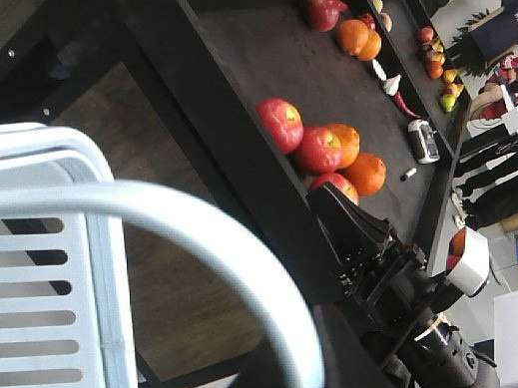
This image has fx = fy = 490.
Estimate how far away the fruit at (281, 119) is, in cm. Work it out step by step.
Physical size ≈ 9.8 cm
Opposite edges: (268, 98), (298, 145)
Size in the image = sqrt((298 - 268)^2 + (145 - 98)^2) = 56 px
Distance from the camera = focal length * physical size / size in the image = 490 * 9.8 / 56 = 85.8 cm
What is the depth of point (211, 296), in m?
0.984
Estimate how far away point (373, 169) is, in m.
1.077
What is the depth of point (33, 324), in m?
0.266
